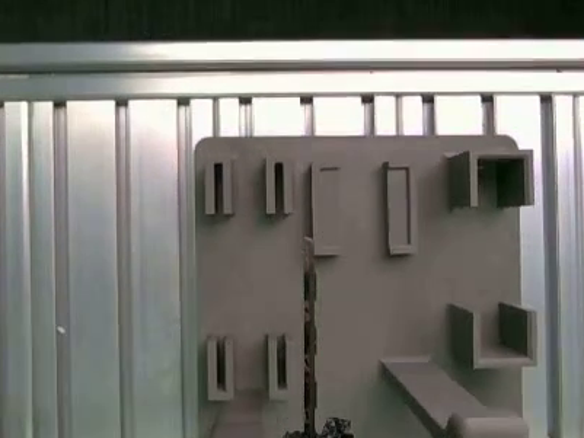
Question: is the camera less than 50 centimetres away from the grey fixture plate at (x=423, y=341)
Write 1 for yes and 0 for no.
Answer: 1

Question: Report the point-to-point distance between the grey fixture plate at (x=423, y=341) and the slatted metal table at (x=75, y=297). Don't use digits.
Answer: twenty-two centimetres

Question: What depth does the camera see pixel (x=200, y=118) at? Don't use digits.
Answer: thirty-seven centimetres

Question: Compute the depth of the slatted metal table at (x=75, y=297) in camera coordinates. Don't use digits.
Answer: thirty-six centimetres

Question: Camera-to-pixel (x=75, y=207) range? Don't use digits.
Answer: thirty-six centimetres

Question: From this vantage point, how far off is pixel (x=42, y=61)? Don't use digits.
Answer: thirty-six centimetres

